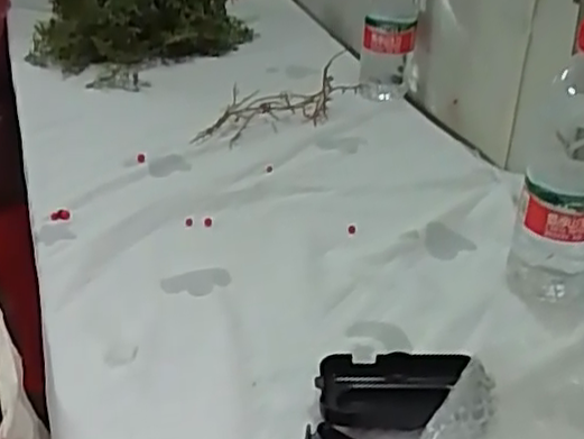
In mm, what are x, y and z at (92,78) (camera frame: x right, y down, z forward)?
(-266, -189, 1006)

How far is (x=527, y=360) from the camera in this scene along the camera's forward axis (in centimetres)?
54.2

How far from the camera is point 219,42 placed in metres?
1.08

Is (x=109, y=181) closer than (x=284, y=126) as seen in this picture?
Yes

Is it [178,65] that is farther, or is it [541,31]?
[178,65]

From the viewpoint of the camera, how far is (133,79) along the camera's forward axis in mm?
972

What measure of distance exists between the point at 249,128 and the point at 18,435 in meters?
0.47

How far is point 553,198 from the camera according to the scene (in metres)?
0.57

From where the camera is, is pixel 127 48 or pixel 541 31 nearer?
pixel 541 31

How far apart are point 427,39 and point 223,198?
352mm

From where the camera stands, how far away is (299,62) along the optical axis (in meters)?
1.07

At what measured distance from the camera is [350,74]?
91.4 cm

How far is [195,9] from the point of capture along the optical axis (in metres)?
1.07

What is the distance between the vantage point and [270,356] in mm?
542

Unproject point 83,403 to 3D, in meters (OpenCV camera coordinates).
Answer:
(-0.139, 0.123, 0.503)

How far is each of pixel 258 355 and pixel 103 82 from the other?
0.57 meters

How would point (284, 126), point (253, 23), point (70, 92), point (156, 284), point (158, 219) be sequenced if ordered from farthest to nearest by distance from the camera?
point (253, 23) > point (70, 92) > point (284, 126) > point (158, 219) > point (156, 284)

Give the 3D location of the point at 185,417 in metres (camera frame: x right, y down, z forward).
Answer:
(-0.069, 0.128, 0.494)

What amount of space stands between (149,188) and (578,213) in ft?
1.35

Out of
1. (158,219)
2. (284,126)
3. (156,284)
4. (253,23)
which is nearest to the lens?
(156,284)

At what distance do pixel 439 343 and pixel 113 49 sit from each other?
64.1cm

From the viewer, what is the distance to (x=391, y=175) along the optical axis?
30.27 inches

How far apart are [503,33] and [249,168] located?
11.88 inches
